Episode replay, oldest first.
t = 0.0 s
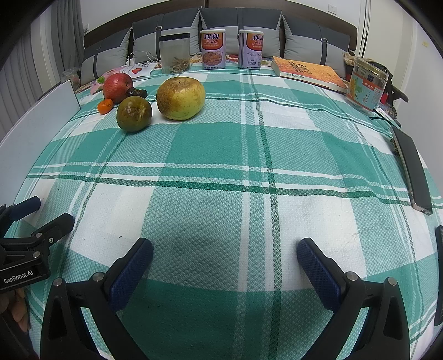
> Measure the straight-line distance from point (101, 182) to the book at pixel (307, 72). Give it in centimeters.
50.1
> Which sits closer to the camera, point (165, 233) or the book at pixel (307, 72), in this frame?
point (165, 233)
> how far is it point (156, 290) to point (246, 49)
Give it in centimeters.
49.6
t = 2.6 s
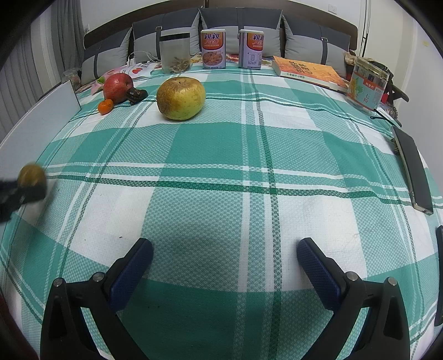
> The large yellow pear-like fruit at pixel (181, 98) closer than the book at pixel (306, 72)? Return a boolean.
True
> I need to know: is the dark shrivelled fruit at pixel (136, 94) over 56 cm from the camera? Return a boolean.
False
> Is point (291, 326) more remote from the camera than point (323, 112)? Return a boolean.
False
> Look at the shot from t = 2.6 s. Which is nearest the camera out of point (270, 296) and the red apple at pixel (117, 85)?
point (270, 296)
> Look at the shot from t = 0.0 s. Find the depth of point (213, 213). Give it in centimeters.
12.4
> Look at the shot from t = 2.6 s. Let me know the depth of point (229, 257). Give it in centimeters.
10.5
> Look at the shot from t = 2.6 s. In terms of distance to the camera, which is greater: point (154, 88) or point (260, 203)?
point (154, 88)
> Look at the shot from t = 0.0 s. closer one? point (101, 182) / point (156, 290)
point (156, 290)
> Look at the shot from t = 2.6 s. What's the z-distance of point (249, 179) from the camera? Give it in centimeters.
14.3
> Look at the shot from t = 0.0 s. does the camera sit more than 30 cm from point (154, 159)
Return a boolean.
False
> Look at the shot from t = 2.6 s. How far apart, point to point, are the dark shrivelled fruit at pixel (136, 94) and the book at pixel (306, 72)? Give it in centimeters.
40.8
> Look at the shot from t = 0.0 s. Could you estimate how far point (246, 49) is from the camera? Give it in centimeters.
32.4
